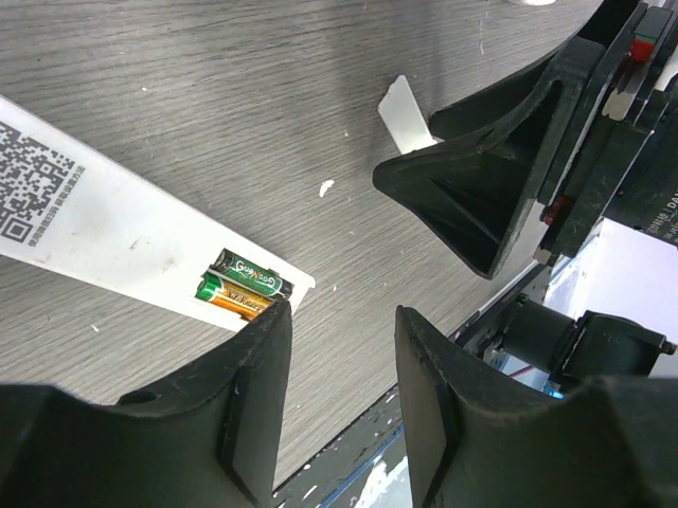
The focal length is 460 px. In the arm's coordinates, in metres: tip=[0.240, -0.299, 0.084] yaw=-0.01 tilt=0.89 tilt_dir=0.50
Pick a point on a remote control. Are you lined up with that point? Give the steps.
Remote control: at (102, 228)
Where the gripper would land, going straight down: (248, 262)
Gap right in the image ≈ -0.048 m
Gap up in the image ≈ 0.032 m
Image right, in the arm's axes = (cos(yaw), sin(yaw)) = (cos(-0.01), sin(-0.01)) = (1.000, -0.010)
Image up, in the arm's axes = (-sin(yaw), cos(yaw)) = (0.010, 1.000)
Move = gap right * image right + gap up * image up = -0.048 * (1.000, -0.010) + 0.032 * (0.010, 1.000) = (-0.048, 0.032) m
Target = tip + move = (0.240, -0.299) + (-0.048, 0.032) = (0.192, -0.267) m
Length of the move = sqrt((-0.048)^2 + 0.032^2) = 0.058 m
Lined up (within 0.02 m)? 0.058 >= 0.02, so no
